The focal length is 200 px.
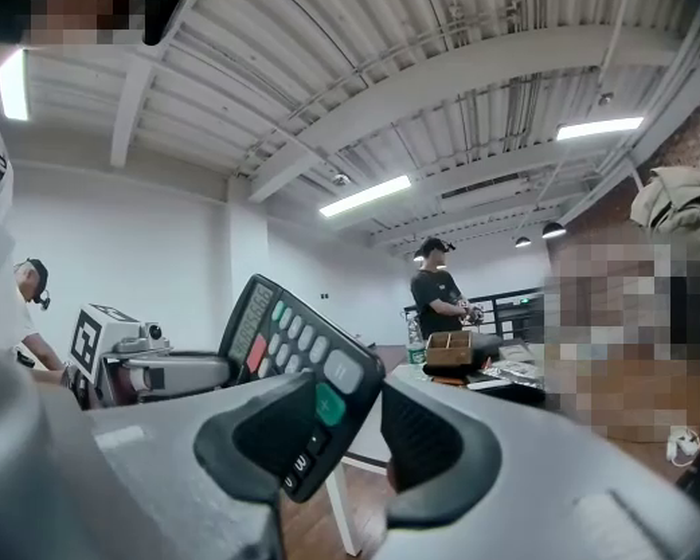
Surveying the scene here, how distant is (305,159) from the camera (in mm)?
1789

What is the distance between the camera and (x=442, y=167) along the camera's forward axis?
268.6 centimetres

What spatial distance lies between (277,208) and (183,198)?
4.529 feet

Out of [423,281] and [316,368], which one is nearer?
[316,368]

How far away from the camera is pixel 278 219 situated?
298.5 centimetres

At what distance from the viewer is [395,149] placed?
2266mm

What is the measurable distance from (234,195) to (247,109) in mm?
1094

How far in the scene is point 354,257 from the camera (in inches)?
182.59

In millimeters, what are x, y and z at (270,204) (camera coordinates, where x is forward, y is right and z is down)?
(2876, -1212, -1152)

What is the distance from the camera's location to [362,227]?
487.2 cm

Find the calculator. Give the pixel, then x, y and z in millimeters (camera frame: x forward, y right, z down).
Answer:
(294,348), at (123, -35, 44)

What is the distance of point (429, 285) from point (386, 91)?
1.63m

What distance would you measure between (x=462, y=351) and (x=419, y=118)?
2273 mm

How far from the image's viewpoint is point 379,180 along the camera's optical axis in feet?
9.57

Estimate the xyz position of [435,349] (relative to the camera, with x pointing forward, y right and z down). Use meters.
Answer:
(0.821, 0.373, 0.304)

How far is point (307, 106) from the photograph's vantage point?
148.5cm

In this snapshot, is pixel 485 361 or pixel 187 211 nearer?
pixel 485 361

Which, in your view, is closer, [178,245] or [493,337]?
[493,337]
